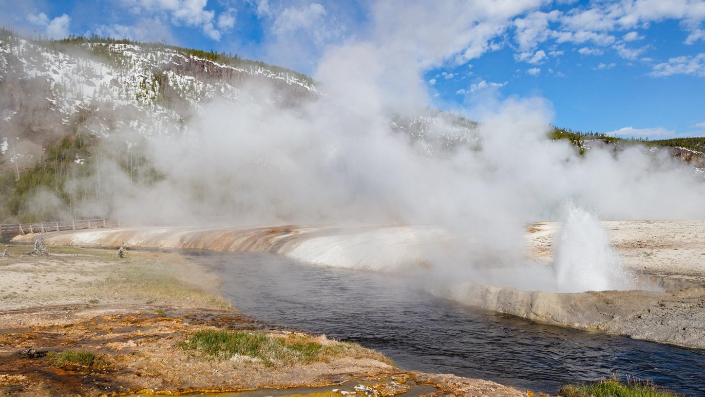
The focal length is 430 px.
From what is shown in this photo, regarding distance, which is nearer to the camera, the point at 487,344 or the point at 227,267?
the point at 487,344

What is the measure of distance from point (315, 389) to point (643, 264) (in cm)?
2612

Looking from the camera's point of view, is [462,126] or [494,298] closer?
[494,298]

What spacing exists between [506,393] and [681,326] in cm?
907

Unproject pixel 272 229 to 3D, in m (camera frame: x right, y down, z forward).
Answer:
(-9.14, 3.51, 49.20)

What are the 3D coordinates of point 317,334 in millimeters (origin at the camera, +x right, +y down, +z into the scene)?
(-1188, 4557, 14433)

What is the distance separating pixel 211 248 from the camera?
4357 centimetres

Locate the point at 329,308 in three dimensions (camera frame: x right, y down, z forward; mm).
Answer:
(-1016, 4766, 18586)

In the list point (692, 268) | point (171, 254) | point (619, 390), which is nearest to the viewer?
point (619, 390)

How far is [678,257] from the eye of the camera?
89.1ft

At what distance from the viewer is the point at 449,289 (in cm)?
2083

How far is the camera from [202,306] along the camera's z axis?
17437 millimetres

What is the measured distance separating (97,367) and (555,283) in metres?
19.3

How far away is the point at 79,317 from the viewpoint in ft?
44.5

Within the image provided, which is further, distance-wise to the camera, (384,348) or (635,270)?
(635,270)

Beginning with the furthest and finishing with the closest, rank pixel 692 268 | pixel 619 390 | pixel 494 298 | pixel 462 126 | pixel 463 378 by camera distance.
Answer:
pixel 462 126 > pixel 692 268 > pixel 494 298 > pixel 463 378 > pixel 619 390

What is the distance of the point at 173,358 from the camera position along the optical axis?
980 cm

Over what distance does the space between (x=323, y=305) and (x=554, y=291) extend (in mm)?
10365

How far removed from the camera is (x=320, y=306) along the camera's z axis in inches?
746

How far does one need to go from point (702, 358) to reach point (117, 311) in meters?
18.2

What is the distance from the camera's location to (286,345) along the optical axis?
11390 mm

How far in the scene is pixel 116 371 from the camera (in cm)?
884

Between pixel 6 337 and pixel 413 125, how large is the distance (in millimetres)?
53185
